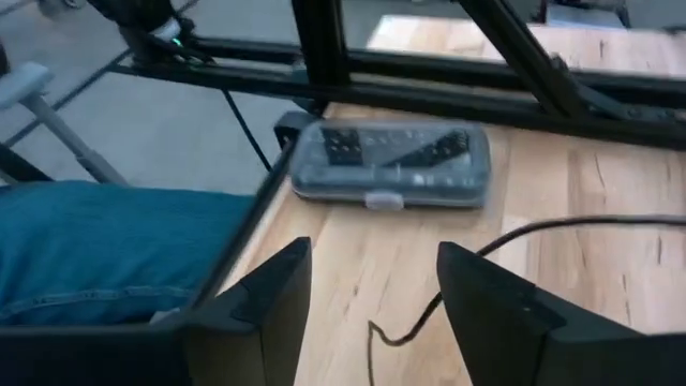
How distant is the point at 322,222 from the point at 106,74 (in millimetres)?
2207

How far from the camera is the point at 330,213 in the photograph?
0.929ft

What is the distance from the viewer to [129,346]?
0.113 feet

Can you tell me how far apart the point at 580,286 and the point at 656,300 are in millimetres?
42

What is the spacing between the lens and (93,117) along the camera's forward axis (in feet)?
5.522

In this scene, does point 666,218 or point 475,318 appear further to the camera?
point 666,218

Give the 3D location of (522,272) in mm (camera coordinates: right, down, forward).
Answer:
(121, 53, 235)

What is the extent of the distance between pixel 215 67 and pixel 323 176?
0.245 metres

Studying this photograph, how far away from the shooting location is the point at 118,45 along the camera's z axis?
2115 mm

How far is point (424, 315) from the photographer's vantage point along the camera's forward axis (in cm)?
22.6

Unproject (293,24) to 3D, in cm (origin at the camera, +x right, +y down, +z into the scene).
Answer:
(-29.7, -98.0, 198.4)

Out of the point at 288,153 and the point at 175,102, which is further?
the point at 175,102

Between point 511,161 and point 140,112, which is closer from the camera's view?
point 511,161

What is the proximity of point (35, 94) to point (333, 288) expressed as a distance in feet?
2.181

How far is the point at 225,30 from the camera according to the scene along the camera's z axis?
204.6 centimetres

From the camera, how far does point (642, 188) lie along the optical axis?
0.262 meters

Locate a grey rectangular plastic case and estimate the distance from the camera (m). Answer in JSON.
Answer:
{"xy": [391, 160], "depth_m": 0.273}

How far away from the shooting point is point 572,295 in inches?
8.73
